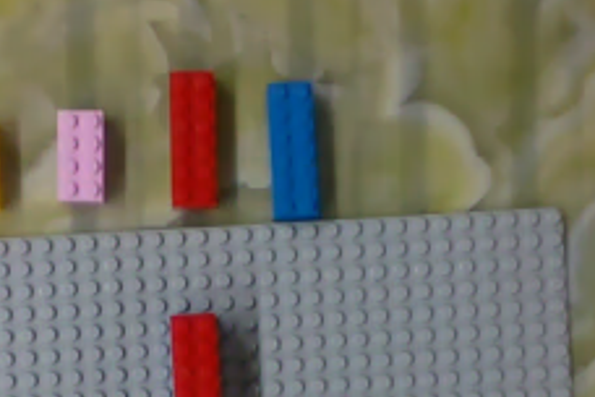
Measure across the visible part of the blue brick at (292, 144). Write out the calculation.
Real size ~ 4.9 cm
Edges: (289, 81), (297, 220)
Size in pixels = sqrt((297 - 289)**2 + (220 - 81)**2) = 139 px
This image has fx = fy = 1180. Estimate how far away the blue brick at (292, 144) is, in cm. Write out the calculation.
Distance from the camera = focal length * real size / size in pixels = 1180 * 4.9 / 139 = 41.6 cm
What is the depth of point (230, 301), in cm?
42.2
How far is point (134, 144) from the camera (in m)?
0.42
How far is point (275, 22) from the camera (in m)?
0.43
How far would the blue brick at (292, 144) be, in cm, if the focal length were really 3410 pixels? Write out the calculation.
Distance from the camera = focal length * real size / size in pixels = 3410 * 4.9 / 139 = 120.2 cm
